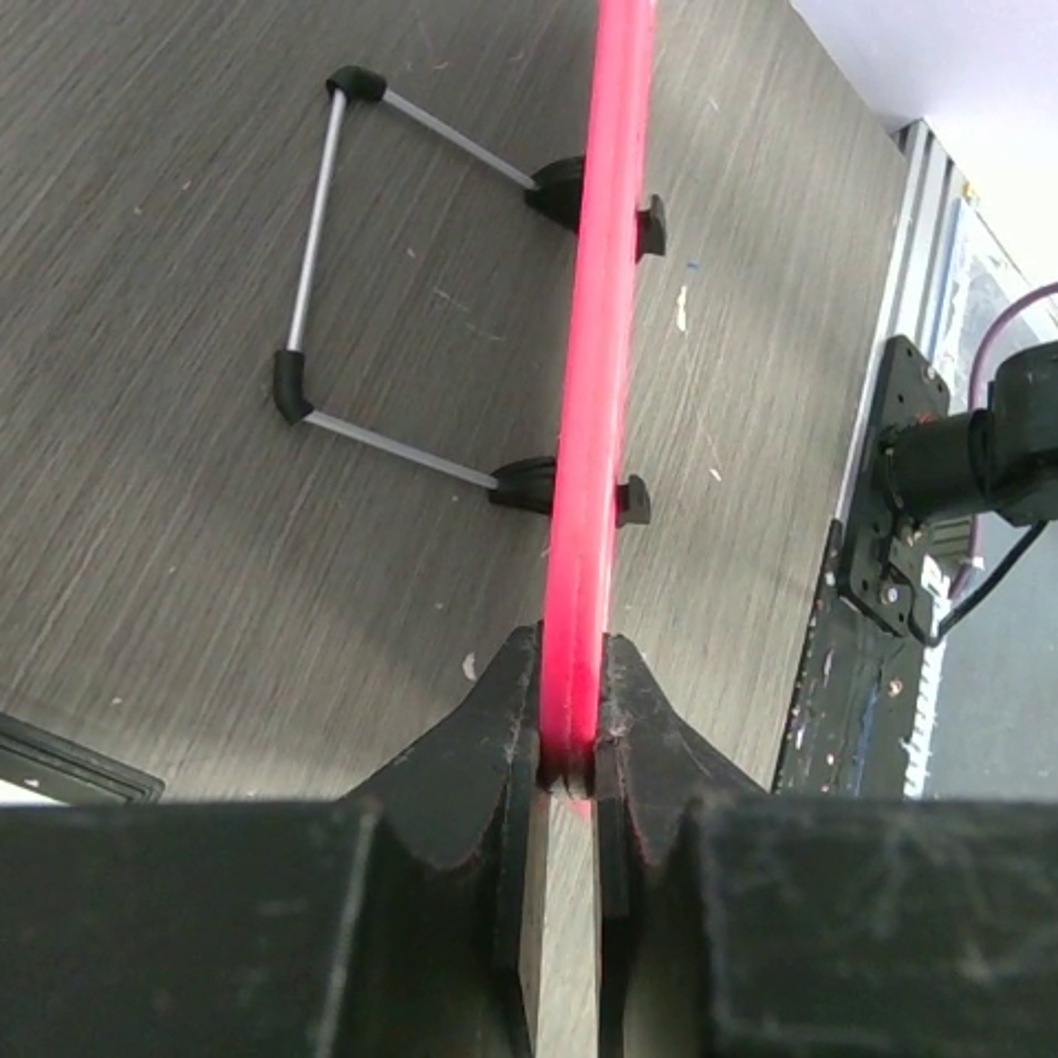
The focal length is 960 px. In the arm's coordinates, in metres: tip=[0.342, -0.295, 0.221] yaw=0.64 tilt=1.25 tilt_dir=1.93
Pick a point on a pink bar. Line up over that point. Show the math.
Pink bar: at (578, 596)
Where the gripper would land: (169, 726)
Offset right in the picture ~ -0.029 m, ignoring height (the point only appears right of the landing spot because of the viewpoint)
Offset up in the picture ~ -0.002 m
Picture right, in the arm's axes = (cos(yaw), sin(yaw)) = (cos(0.64), sin(0.64)) = (0.802, 0.597)
Picture up, in the arm's axes = (-sin(yaw), cos(yaw)) = (-0.597, 0.802)
Move = offset right * picture right + offset up * picture up = -0.029 * (0.802, 0.597) + (-0.002) * (-0.597, 0.802) = (-0.022, -0.019) m
Goal = tip + move = (0.342, -0.295) + (-0.022, -0.019) = (0.320, -0.314) m
Length of the move = sqrt((-0.022)**2 + (-0.019)**2) = 0.029 m
Lined up already (within 0.02 m)? 0.029 >= 0.02, so no
